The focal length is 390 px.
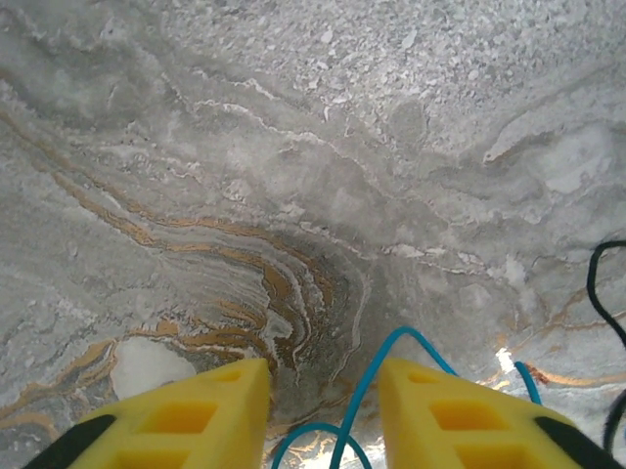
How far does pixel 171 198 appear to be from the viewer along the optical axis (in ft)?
0.333

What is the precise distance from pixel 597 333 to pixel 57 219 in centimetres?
15.3

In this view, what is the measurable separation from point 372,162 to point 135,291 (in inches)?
2.84

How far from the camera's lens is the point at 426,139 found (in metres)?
0.106

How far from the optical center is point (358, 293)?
10.5 centimetres

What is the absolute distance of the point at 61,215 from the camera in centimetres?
9.9

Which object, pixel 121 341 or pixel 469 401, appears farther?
pixel 121 341

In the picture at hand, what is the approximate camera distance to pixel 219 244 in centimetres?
10.2

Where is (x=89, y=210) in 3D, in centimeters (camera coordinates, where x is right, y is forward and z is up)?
(-6.0, 10.0, 0.6)

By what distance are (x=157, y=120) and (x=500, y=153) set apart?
0.310ft

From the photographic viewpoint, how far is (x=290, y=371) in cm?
10.4

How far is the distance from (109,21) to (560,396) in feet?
0.533

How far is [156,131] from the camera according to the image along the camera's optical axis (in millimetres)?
101

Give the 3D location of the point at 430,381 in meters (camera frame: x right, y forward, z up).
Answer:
(0.023, 0.076, -0.029)

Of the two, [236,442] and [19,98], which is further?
[19,98]

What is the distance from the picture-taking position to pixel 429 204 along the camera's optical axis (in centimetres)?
10.6

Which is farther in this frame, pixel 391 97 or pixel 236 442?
pixel 391 97
